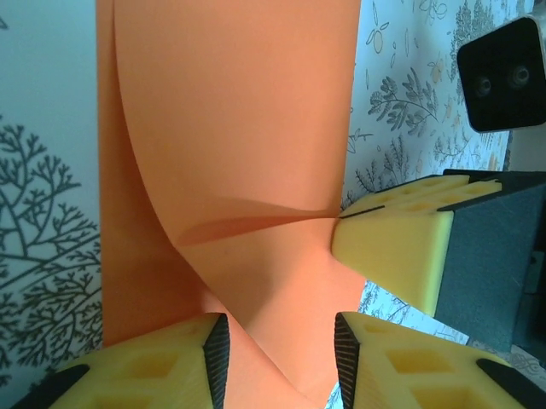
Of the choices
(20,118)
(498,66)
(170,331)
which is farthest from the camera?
(498,66)

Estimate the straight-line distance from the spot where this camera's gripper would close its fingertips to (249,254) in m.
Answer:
0.024

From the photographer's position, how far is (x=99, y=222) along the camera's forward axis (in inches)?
2.72

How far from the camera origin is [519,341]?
11.9cm

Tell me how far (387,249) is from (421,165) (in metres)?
0.132

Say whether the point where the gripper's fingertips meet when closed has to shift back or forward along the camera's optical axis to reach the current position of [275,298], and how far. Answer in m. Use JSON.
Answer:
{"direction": "forward", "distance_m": 0.024}

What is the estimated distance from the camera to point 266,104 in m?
0.100

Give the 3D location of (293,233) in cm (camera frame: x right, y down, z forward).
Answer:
(0.6, 1.0, 11.7)

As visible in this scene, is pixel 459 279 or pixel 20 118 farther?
pixel 459 279

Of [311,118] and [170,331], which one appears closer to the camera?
[170,331]

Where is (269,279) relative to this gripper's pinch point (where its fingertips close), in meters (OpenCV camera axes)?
(-0.004, -0.009, 0.019)

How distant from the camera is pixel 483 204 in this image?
0.336 feet

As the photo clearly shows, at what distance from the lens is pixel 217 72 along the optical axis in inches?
3.35

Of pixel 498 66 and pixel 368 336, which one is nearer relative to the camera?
pixel 368 336

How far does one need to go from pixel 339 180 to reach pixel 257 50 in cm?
6.4

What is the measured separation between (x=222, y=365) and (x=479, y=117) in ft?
0.520

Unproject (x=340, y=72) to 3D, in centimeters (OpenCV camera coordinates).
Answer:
(2.5, -5.1, 12.6)

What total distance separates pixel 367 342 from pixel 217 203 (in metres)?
0.051

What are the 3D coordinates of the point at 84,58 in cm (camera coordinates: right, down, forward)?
(-3.6, -2.8, 6.2)

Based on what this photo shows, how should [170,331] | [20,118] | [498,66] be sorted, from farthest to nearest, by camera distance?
[498,66]
[170,331]
[20,118]

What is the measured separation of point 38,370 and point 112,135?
49mm

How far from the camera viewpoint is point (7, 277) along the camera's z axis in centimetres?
5.8

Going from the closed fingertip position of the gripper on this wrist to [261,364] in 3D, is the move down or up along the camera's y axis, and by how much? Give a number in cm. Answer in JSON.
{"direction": "down", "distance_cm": 2.4}

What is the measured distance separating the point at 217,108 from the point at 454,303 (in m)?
0.095

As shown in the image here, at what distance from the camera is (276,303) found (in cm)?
11.9

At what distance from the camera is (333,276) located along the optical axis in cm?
14.1

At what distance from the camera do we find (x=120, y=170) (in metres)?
0.071
